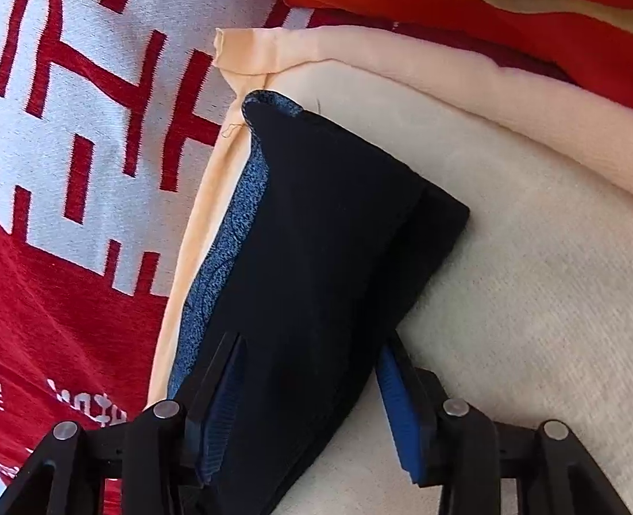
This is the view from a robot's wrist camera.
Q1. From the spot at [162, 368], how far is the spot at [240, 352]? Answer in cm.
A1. 28.9 cm

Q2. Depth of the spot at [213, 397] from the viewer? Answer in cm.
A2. 8.2 cm

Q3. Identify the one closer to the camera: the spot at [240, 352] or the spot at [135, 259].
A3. The spot at [240, 352]

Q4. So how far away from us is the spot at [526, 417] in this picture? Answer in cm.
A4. 7.1 cm

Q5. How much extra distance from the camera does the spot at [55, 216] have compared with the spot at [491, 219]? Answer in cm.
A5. 14.8 cm

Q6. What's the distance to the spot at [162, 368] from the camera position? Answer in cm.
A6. 34.5 cm

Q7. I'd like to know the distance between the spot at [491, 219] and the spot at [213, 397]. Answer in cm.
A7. 8.8 cm

